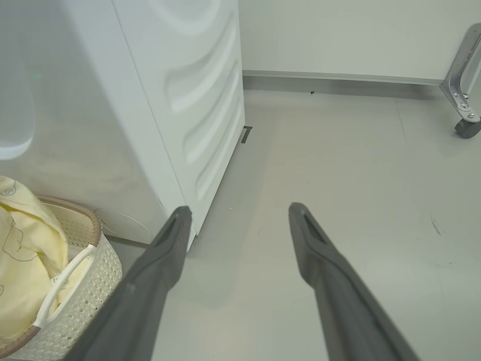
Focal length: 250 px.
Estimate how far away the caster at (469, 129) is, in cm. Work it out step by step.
True span: about 6.5 cm
Opposite edges: (455, 128), (479, 130)
Apparent span = sqrt((479 - 455)^2 + (130 - 128)^2) = 24 px
Depth = focal length * true span / apparent span = 250 * 6.5 / 24 = 67.7 cm
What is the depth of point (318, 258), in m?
0.078
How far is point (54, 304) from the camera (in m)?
0.310
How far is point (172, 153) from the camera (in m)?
0.352
